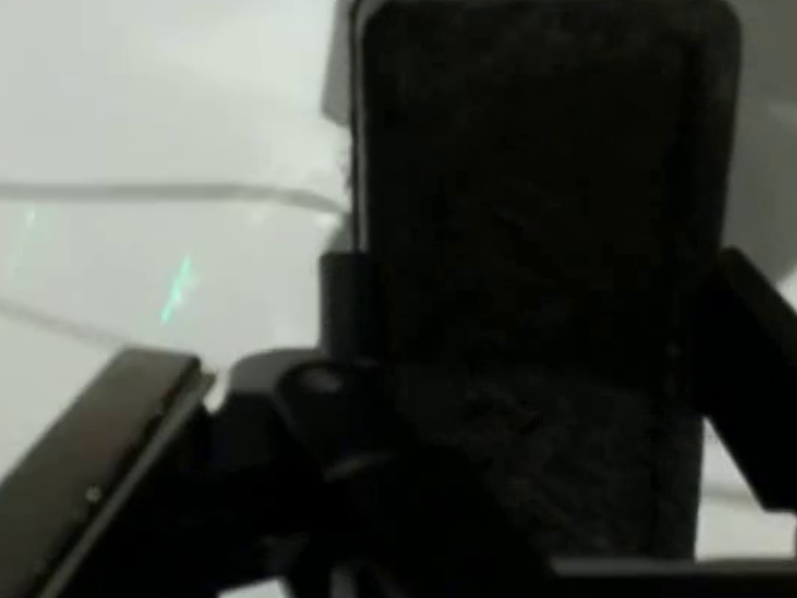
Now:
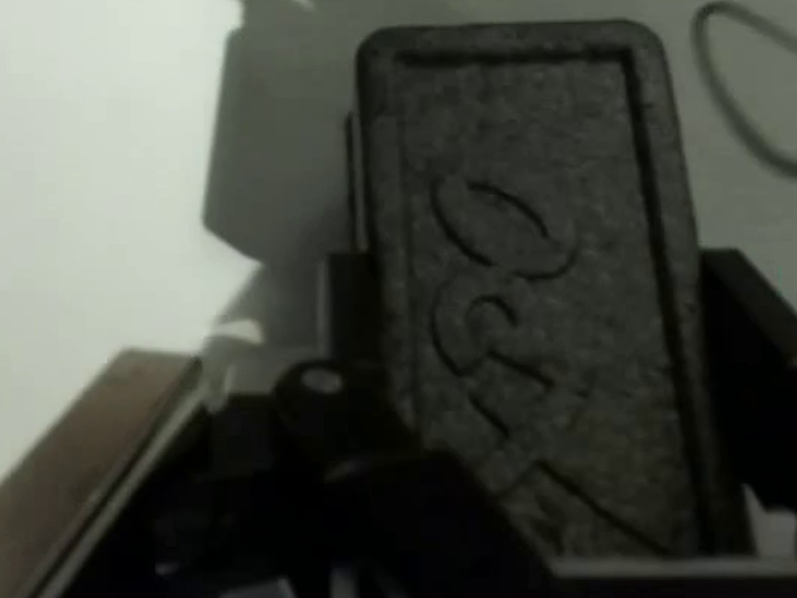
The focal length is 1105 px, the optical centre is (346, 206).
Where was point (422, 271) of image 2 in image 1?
moved
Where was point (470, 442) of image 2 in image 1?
moved
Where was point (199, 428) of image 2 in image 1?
on the gripper
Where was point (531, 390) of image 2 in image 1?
moved
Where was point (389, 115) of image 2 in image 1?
moved
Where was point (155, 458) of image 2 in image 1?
on the gripper
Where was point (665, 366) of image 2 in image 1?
moved
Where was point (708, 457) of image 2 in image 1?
moved
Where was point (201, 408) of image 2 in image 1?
on the gripper
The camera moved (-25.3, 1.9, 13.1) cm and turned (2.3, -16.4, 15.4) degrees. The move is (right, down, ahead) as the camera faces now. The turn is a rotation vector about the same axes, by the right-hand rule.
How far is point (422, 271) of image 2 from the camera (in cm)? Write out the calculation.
Match in image 1: it moved, so can't triangulate
Estimated depth ≈ 15.8 cm
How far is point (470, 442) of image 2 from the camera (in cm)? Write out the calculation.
Match in image 1: it moved, so can't triangulate
Estimated depth ≈ 14.6 cm
